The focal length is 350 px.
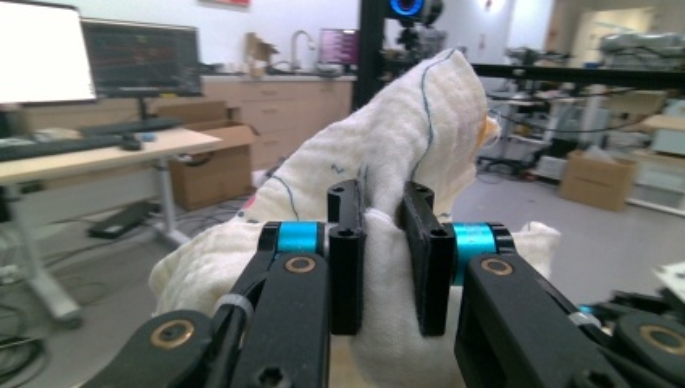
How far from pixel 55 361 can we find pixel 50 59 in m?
1.093

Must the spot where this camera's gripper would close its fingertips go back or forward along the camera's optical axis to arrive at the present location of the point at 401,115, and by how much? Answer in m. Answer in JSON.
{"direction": "forward", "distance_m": 0.022}

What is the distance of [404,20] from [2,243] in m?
2.308

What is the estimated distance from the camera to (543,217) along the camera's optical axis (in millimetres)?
2503

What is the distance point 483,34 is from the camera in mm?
4240

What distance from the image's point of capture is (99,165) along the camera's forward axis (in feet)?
4.012

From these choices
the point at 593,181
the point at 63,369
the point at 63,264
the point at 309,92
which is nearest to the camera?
the point at 63,369

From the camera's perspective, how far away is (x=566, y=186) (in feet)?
9.364

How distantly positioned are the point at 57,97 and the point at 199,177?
1031 millimetres

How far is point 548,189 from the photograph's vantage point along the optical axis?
3.087 metres

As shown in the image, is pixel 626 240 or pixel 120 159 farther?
pixel 626 240

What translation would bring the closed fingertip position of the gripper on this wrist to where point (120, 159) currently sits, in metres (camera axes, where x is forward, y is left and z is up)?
(1.155, 0.820, 0.134)

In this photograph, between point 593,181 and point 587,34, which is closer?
point 593,181

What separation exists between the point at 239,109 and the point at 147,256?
55.33 inches

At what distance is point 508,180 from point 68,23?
3302 millimetres

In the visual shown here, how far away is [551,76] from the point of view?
0.990 meters

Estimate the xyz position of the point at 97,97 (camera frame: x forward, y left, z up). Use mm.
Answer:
(1468, 1034, 406)

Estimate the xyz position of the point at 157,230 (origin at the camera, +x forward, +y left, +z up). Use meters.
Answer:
(1.990, 1.056, -0.207)

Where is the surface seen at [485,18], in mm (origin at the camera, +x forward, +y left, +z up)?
(4152, -1699, 2089)

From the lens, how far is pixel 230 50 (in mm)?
3131

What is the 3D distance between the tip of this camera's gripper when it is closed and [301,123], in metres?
3.256

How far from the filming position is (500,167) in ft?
11.639

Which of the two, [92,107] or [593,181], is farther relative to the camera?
[593,181]

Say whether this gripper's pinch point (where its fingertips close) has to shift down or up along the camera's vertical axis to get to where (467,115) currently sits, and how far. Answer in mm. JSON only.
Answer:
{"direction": "up", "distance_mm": 40}

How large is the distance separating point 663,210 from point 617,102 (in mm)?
1305

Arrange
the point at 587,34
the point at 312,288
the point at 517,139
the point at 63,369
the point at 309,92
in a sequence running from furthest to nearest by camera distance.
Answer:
the point at 517,139
the point at 587,34
the point at 309,92
the point at 63,369
the point at 312,288

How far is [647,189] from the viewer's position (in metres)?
3.170
